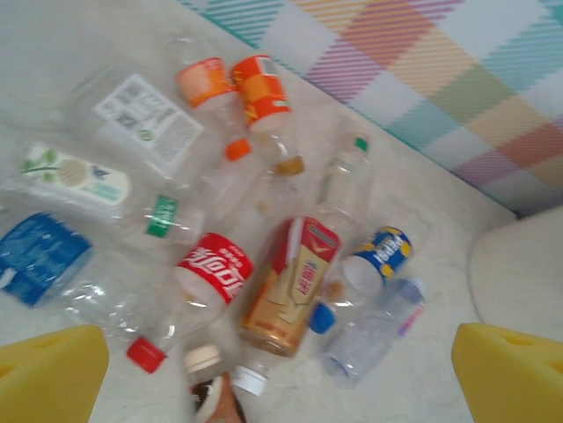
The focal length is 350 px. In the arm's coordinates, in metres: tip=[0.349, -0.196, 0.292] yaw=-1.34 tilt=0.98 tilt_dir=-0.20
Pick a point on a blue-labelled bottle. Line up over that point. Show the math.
Blue-labelled bottle: at (39, 256)
Spot straight below the gripper: (126, 353)
Error right in the image: about -0.073 m
Error up in the image: about 0.064 m
Image right, in the arm's axes = (cos(yaw), sin(yaw)) = (cos(-1.34), sin(-1.34)) = (0.229, -0.973)
Image up, in the arm's axes = (-sin(yaw), cos(yaw)) = (0.973, 0.229)
Move = error right * image right + error up * image up = -0.073 * (0.229, -0.973) + 0.064 * (0.973, 0.229) = (0.046, 0.086) m
Goal = tip + move = (0.349, -0.196) + (0.046, 0.086) = (0.395, -0.110) m
Length of the move = sqrt(0.046^2 + 0.086^2) = 0.098 m
Lined up already (within 0.02 m)? 0.098 >= 0.02, so no
